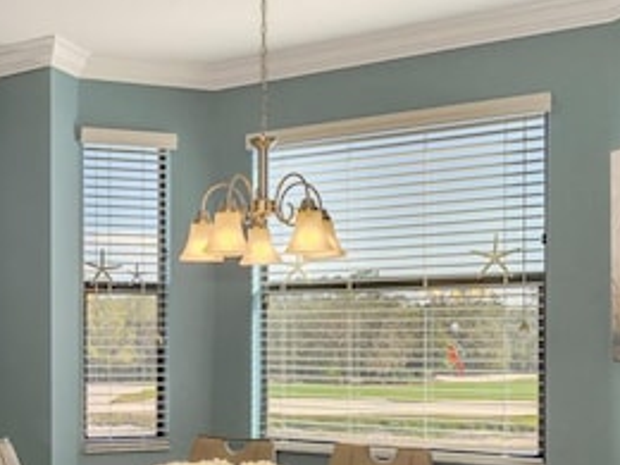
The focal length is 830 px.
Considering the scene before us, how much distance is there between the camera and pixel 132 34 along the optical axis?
3.61 metres

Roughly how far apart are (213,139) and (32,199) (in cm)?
95

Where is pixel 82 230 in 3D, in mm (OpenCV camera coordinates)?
(-1053, -19, 3789)

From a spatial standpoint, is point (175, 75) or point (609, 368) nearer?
point (609, 368)

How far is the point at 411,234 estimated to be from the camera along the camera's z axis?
378cm

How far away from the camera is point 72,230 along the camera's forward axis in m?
3.72

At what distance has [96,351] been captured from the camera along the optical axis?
3767 millimetres

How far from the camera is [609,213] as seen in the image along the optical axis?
137 inches

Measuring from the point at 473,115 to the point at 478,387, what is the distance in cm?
111

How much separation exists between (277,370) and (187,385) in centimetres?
43

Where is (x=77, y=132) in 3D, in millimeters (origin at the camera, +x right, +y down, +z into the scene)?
(-1069, -467, 3799)

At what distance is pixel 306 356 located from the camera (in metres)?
3.88

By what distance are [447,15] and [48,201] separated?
1.80 meters

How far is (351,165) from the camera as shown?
3911 mm

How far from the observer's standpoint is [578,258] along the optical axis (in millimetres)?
3533

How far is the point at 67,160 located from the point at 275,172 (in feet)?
3.17

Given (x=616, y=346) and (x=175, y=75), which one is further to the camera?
(x=175, y=75)

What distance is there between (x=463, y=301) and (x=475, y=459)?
0.65 m

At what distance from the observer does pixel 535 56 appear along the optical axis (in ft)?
12.1

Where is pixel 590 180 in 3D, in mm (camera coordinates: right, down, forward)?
(1034, -180, 3545)
